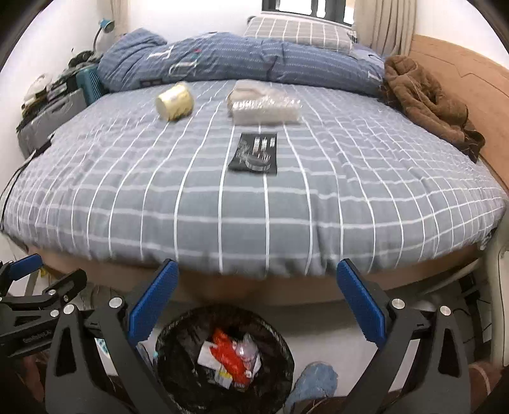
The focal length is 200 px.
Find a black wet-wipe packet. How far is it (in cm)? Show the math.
Location: (255, 154)
Opposite edges: (235, 153), (276, 153)
Apparent size = 276 - 235 = 41 px
Real size ≈ 5.8 cm
Distance = focal length · real size / apparent size = 200 · 5.8 / 41 = 28.3 cm
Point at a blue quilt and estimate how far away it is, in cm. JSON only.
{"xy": [142, 59], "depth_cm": 67.8}
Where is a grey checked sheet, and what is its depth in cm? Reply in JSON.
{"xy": [124, 184], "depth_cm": 22.0}
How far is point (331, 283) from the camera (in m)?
0.303
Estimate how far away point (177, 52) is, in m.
0.658
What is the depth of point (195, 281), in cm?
27.3
